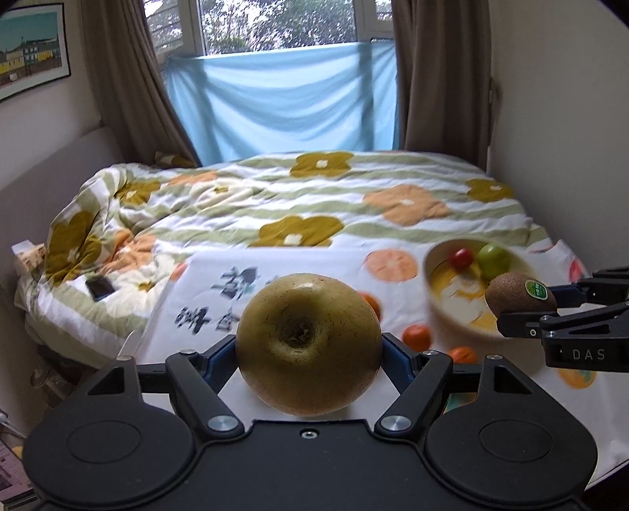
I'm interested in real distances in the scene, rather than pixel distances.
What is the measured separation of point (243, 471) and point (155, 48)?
76.47 inches

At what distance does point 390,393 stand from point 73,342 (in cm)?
83.2

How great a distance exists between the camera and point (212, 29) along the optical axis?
1.133m

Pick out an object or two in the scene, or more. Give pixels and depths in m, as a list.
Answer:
- large yellow-green apple (309, 344): 0.110 m

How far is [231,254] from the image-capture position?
0.488 metres

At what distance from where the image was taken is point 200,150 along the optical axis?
1.598 m

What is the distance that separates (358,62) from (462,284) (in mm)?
1436

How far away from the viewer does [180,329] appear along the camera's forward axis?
1.209 ft

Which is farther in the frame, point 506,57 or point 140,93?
point 140,93

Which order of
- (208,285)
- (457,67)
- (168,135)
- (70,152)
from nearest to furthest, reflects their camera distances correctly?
(208,285) → (70,152) → (457,67) → (168,135)

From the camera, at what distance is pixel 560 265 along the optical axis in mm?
379

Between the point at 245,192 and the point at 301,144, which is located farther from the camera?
the point at 301,144

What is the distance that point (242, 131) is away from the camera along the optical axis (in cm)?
152.7

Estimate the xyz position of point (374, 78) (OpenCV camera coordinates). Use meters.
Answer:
(0.347, -1.053, 1.308)

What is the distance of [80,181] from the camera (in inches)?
41.68

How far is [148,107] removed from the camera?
4.275 ft

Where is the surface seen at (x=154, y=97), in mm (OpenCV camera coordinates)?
(-872, -982, 1258)

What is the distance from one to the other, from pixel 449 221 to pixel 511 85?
0.854 meters
